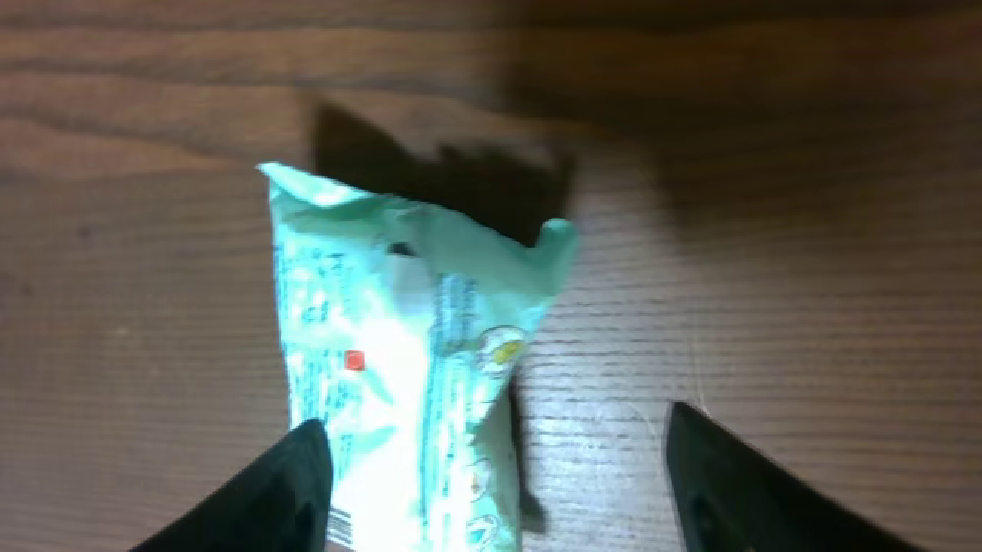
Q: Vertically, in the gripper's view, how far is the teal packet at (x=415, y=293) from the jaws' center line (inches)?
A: Up 1 in.
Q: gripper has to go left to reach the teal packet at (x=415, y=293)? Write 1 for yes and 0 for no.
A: 1
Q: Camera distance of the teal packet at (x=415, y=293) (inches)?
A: 4 in.
